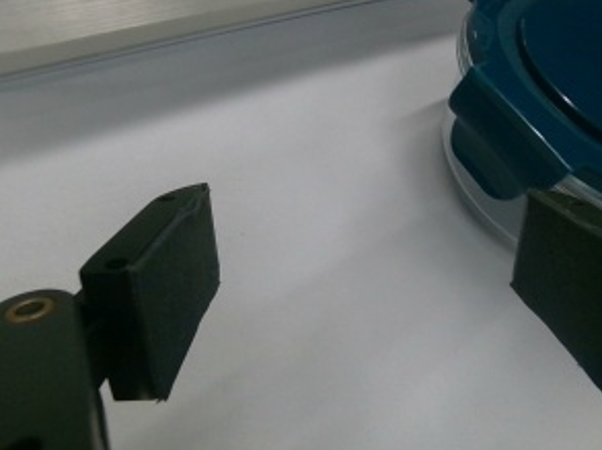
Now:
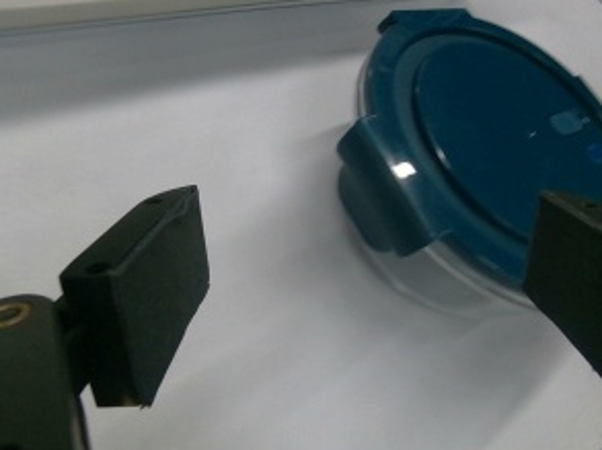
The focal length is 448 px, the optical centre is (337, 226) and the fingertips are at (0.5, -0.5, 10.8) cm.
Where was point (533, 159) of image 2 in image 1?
out of view
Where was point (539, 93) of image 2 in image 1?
out of view
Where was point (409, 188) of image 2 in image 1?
[534, 124]
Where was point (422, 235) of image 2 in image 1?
[555, 168]
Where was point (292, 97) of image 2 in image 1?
[385, 81]
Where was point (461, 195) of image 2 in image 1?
[588, 130]
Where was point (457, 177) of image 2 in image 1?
[581, 114]
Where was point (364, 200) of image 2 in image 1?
[484, 145]
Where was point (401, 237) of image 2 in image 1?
[531, 176]
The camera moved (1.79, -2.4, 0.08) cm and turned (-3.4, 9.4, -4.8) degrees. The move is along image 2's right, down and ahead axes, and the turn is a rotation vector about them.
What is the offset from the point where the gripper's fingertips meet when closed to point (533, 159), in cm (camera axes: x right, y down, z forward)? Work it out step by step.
In image 1: out of view, so can't triangulate
Depth ≈ 18.1 cm
Right of the camera = (x - centre x) × depth / focal length = (533 - 337) × 18.1 / 448 = 7.9 cm
Down from the camera = (y - centre y) × depth / focal length = (159 - 226) × 18.1 / 448 = -2.7 cm
Offset = (right, down, depth) - fingertips = (7.9, -2.7, 18.1) - (0.5, -0.5, 10.8) = (7.4, -2.2, 7.3) cm
Between the fingers? no
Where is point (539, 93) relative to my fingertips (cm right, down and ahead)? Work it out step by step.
In image 1: out of view, so can't triangulate
Depth ≈ 20.8 cm
Right of the camera = (x - centre x) × depth / focal length = (539 - 337) × 20.8 / 448 = 9.4 cm
Down from the camera = (y - centre y) × depth / focal length = (93 - 226) × 20.8 / 448 = -6.2 cm
Offset = (right, down, depth) - fingertips = (9.4, -6.2, 20.8) - (0.5, -0.5, 10.8) = (8.9, -5.7, 10.0) cm
Between the fingers? no
